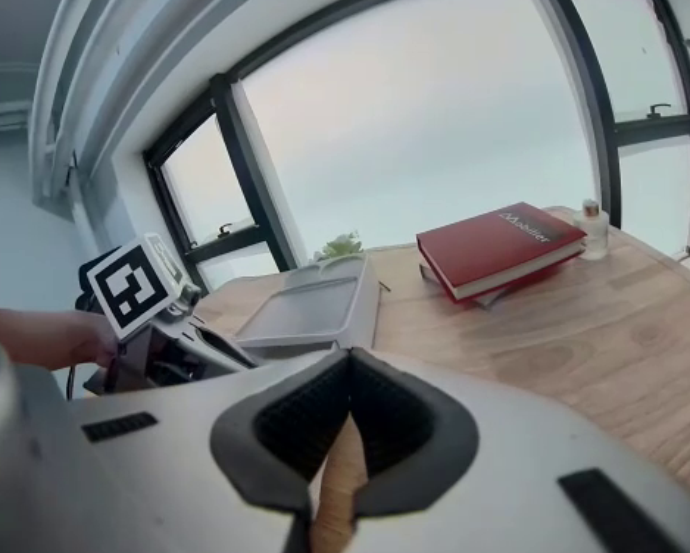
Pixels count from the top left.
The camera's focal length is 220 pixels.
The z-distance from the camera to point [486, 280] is 27.2 centimeters.
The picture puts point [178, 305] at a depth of 18.9 centimeters.
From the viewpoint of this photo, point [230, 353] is 24.1 centimeters away.
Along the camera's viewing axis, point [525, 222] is 31.2 centimeters out.
